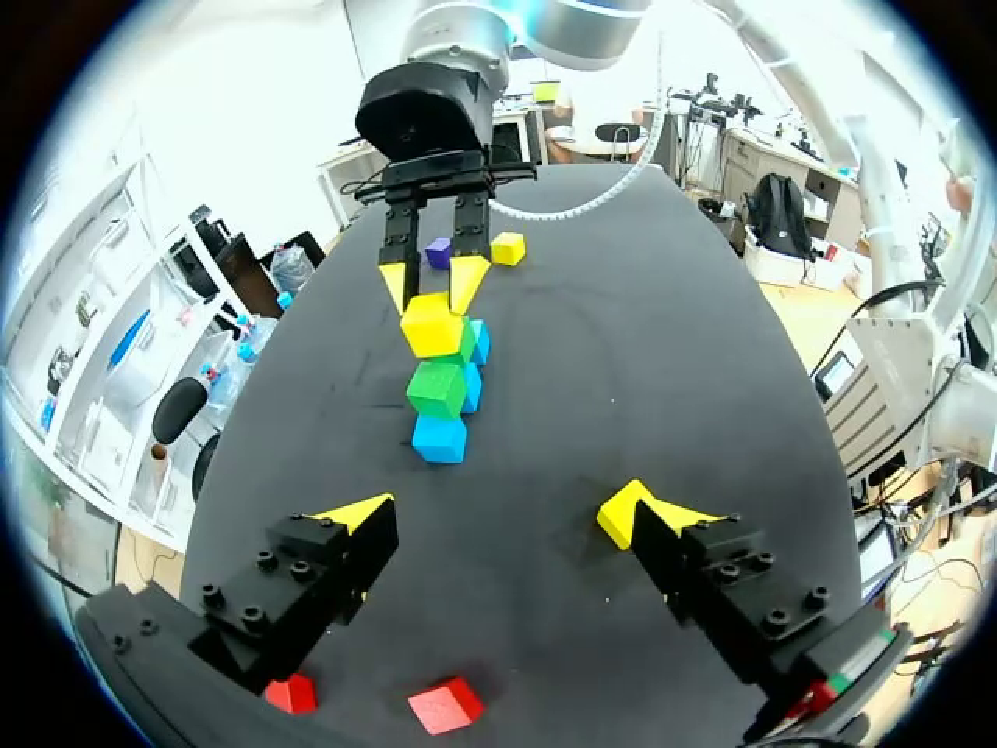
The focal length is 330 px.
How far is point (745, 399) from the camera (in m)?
0.24
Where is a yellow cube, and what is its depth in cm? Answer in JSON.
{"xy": [430, 328], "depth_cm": 20.2}
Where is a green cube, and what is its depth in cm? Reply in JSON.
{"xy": [438, 390], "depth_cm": 21.3}
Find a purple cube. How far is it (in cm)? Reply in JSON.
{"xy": [438, 253], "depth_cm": 38.9}
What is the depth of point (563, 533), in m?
0.20
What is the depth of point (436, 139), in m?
0.17
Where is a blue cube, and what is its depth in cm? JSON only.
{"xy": [441, 437], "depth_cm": 22.4}
